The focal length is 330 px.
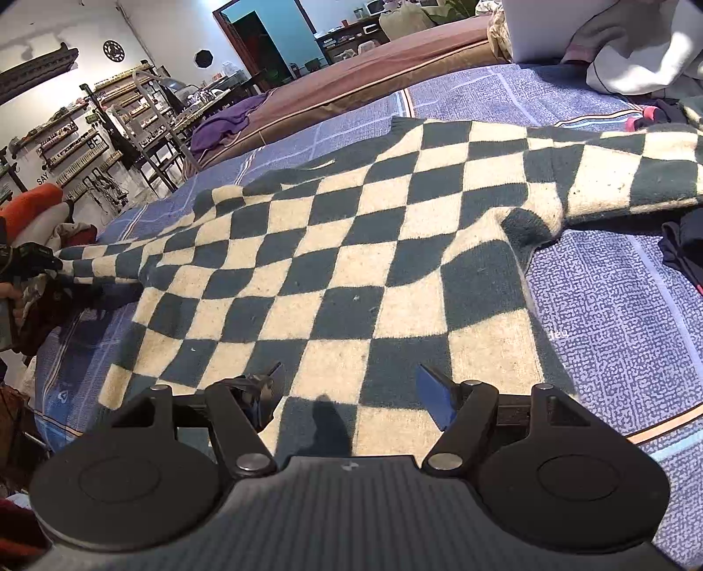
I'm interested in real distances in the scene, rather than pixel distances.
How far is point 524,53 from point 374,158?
329 millimetres

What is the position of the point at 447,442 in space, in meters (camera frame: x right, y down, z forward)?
(0.020, 0.033, 0.063)

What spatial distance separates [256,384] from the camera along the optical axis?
0.321ft

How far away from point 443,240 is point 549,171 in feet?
0.351

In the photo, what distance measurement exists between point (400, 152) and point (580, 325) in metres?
0.277

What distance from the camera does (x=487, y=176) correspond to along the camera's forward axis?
0.836ft

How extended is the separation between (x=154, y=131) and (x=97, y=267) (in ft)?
14.560

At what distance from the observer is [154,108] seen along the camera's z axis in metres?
3.466

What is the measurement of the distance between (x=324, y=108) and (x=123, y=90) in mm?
4264

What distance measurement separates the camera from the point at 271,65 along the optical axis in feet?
13.214

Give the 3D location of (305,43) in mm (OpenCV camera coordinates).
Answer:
(-733, -3641, 3787)

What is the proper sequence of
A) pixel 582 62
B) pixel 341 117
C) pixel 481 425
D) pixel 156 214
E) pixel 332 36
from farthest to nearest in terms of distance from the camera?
pixel 332 36 → pixel 156 214 → pixel 341 117 → pixel 582 62 → pixel 481 425

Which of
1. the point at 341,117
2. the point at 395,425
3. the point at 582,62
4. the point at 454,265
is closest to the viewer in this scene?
the point at 395,425

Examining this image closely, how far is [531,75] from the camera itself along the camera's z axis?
333 millimetres

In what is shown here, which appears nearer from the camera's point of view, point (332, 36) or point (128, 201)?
point (128, 201)

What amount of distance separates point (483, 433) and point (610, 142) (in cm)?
26.9

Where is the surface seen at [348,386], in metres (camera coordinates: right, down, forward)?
(-0.004, 0.058, 0.191)

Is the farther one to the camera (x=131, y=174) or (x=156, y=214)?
(x=131, y=174)

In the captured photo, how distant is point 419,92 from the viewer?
44.5cm

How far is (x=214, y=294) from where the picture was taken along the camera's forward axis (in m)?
0.323

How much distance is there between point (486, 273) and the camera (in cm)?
18.6

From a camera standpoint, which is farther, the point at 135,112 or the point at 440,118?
the point at 135,112

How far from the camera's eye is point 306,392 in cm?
20.1
